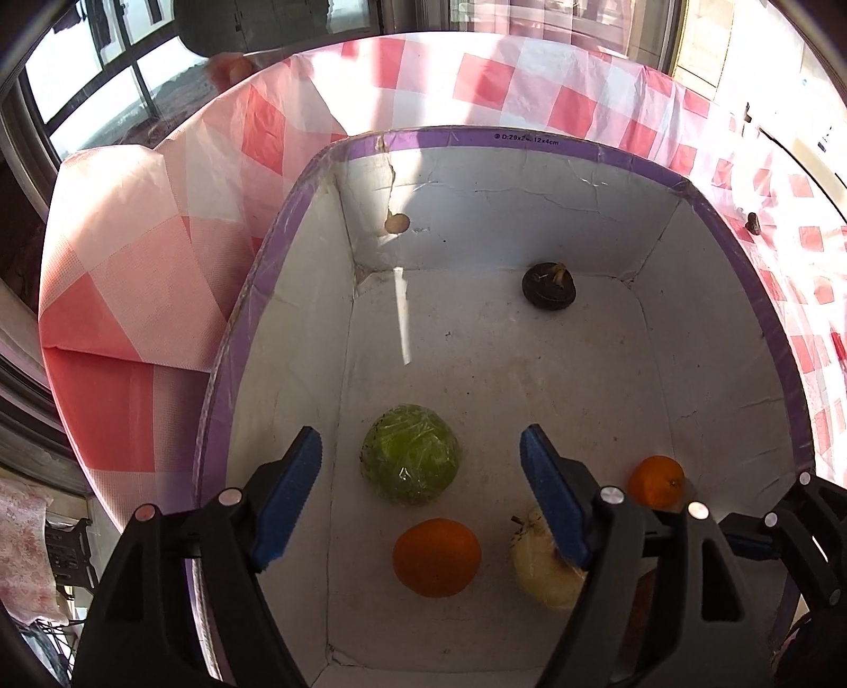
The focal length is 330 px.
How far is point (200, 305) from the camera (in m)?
0.101
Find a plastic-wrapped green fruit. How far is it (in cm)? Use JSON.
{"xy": [410, 450], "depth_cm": 16.6}
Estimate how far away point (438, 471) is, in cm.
16.6
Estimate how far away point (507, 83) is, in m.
0.244
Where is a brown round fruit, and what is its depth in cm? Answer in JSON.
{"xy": [436, 555], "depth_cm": 13.5}
